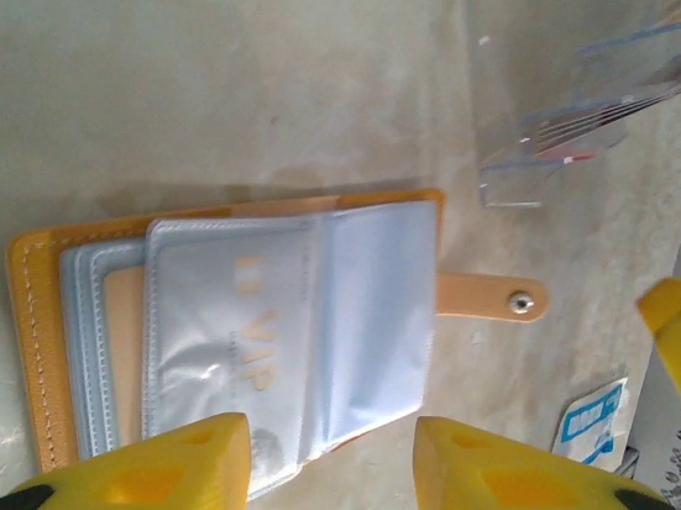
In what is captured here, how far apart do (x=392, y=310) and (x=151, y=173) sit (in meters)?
0.11

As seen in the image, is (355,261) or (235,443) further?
(355,261)

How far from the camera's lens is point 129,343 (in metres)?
0.12

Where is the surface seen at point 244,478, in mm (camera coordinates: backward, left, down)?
(-89, 18, 41)

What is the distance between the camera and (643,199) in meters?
0.43

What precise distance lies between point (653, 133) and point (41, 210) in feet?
1.51

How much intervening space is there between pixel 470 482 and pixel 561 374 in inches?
14.13

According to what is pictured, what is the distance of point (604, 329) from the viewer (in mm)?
436

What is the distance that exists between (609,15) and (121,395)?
13.42 inches

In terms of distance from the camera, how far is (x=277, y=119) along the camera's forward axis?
151mm

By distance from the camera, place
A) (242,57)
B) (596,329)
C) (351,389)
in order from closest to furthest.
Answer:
(242,57)
(351,389)
(596,329)

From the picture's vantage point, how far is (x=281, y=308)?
15.7 centimetres

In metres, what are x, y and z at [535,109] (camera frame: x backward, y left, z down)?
(-0.263, -0.105, -0.078)

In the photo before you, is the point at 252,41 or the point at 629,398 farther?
the point at 629,398

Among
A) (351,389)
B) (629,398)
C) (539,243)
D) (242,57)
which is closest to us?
(242,57)

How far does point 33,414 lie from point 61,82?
0.255 ft

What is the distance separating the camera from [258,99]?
0.477ft

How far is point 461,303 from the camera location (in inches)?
8.97

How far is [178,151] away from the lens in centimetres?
13.1

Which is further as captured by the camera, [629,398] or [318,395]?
[629,398]

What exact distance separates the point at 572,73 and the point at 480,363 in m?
0.18

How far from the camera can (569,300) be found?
0.36 m

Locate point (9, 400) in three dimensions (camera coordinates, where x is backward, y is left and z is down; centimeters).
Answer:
(-11.4, 8.0, 3.5)
